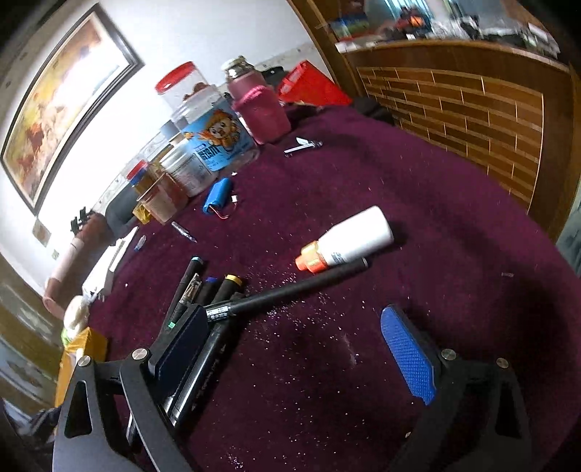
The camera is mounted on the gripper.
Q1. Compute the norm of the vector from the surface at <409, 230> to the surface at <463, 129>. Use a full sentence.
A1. Between the surface at <409, 230> and the surface at <463, 129>, the distance is 0.722 meters.

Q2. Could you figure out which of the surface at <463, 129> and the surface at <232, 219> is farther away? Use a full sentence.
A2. Between the surface at <463, 129> and the surface at <232, 219>, the more distant from the lens is the surface at <463, 129>.

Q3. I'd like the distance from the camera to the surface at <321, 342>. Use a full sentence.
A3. The surface at <321, 342> has a depth from the camera of 0.128 meters.

